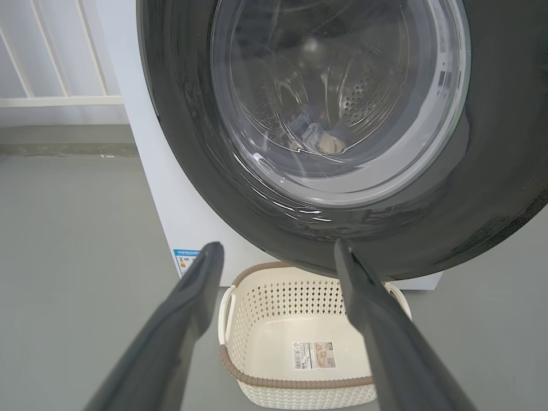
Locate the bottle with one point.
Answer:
not visible
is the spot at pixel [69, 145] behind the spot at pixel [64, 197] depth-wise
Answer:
yes
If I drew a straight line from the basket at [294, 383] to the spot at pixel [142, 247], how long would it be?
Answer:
595 mm
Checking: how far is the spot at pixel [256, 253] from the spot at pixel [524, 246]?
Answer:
761 mm
